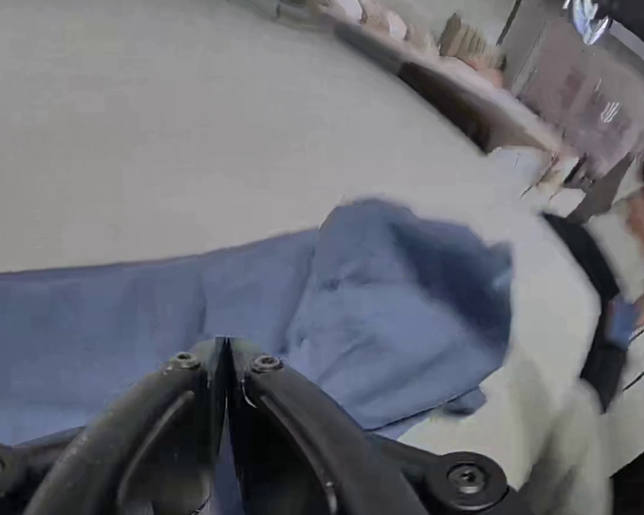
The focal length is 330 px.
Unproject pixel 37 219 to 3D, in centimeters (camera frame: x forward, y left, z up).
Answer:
(14.4, 16.8, 1.7)

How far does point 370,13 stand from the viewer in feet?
7.59

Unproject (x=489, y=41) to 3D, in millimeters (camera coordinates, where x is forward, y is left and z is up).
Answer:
(4074, -2872, 3108)

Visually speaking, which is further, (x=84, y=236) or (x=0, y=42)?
(x=0, y=42)

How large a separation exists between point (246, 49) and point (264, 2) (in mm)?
557

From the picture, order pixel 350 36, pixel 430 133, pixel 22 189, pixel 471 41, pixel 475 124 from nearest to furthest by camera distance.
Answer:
pixel 22 189 < pixel 430 133 < pixel 475 124 < pixel 350 36 < pixel 471 41

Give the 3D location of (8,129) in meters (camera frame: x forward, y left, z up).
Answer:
(0.163, 0.247, 0.097)

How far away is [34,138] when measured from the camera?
6.83 inches

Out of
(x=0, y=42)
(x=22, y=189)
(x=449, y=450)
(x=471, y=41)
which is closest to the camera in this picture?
(x=22, y=189)

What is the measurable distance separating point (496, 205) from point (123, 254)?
1.817 feet

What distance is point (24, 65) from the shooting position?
21.9cm

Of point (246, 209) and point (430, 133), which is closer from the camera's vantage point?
point (246, 209)

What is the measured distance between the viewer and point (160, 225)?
0.19 metres

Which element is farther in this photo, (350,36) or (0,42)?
(350,36)

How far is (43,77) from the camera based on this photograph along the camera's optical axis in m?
0.22

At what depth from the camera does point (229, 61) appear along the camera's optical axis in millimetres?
431

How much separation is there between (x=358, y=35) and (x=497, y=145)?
4.036 ft

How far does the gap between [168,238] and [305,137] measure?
22.3 centimetres

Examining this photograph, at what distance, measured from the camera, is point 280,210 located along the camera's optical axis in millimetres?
254

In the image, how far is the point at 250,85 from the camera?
395mm

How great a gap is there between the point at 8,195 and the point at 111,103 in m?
0.15

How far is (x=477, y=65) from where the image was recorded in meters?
4.10

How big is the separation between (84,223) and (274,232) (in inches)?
5.14
